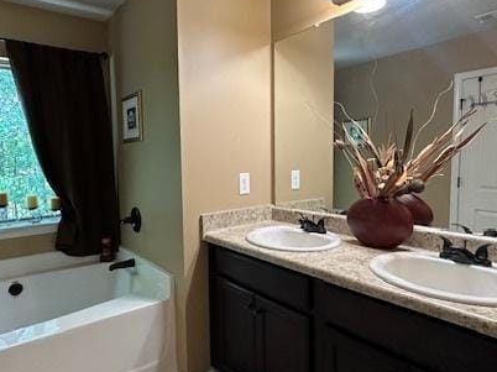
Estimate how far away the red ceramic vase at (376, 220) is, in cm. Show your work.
Edges: (347, 223), (413, 223)
Real span ≈ 28.9 cm
Span in the image = 413 - 347 = 66 px
Focal length ≈ 330 px
Depth = focal length * real span / span in the image = 330 * 28.9 / 66 = 144.5 cm
